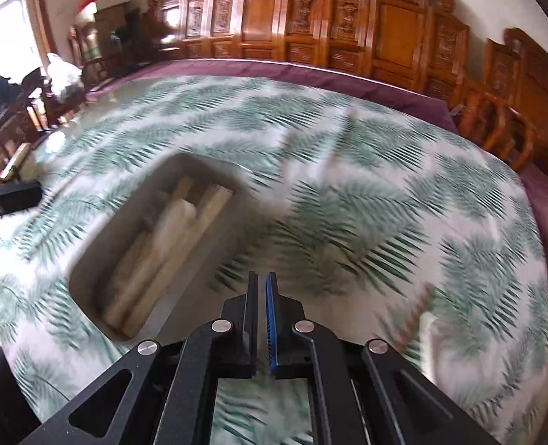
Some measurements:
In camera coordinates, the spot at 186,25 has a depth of 41in.
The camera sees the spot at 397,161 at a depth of 13in.
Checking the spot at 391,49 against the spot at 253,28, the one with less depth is the spot at 391,49.
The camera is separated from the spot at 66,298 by 8in.
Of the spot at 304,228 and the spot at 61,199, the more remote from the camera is the spot at 61,199.
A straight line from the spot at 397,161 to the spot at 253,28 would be 46in long.
